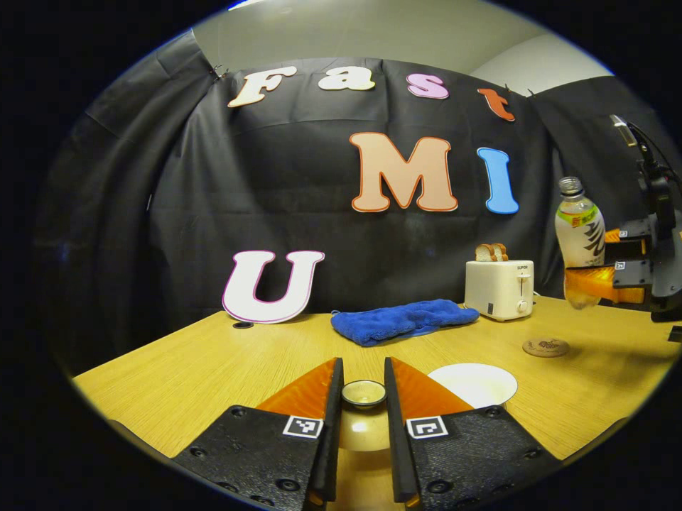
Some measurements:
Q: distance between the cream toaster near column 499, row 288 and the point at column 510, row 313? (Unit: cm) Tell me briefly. roughly 8 cm
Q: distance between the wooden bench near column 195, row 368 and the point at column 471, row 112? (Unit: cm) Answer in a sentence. That's roughly 122 cm.
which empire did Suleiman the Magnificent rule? Suleiman the Magnificent ruled the Ottoman Empire.
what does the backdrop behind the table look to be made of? Black fabric
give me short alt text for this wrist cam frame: A robot gripper holds a bottle-like object with a cap over a wooden table, with a towel, a toaster and big colorful letters behind it.
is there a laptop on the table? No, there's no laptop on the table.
